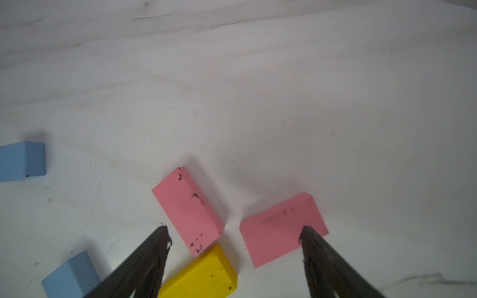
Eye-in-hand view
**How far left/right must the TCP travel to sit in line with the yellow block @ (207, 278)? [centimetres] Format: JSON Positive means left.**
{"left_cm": 2.0}

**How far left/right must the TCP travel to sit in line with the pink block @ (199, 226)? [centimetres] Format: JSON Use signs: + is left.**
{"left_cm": 2.7}

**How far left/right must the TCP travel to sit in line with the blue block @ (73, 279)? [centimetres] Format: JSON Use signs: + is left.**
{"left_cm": 12.8}

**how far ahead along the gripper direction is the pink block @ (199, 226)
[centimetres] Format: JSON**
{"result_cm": 2.8}

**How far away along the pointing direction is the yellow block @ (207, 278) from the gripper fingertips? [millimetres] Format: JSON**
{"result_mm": 7}

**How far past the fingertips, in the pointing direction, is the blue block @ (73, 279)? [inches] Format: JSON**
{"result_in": 0.4}

